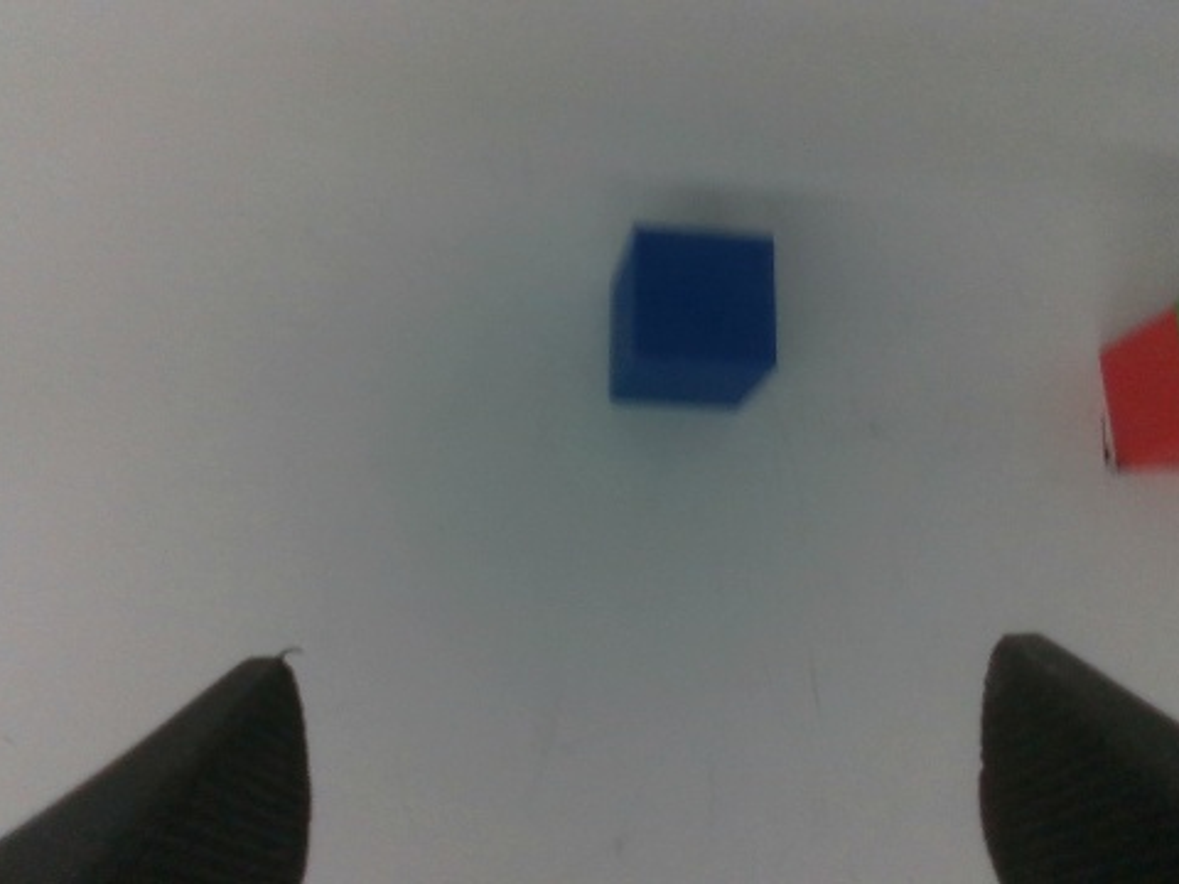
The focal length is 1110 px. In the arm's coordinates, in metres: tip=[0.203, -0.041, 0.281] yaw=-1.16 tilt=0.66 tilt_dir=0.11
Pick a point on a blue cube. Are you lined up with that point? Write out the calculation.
Blue cube: at (696, 313)
Going straight down, the gripper lands at: (453, 741)
Error right in the picture ≈ 0.079 m
Error up in the picture ≈ 0.140 m
Picture right, in the arm's axes = (cos(yaw), sin(yaw)) = (cos(-1.16), sin(-1.16)) = (0.399, -0.917)
Picture up, in the arm's axes = (-sin(yaw), cos(yaw)) = (0.917, 0.399)
Move = error right × picture right + error up × picture up = 0.079 × (0.399, -0.917) + 0.140 × (0.917, 0.399) = (0.160, -0.017) m
New position = tip + move = (0.203, -0.041) + (0.160, -0.017) = (0.363, -0.058) m
Length of the move = √(0.160² + (-0.017)²) = 0.161 m
Lined up (within 0.02 m)? 0.161 ≥ 0.02, so no
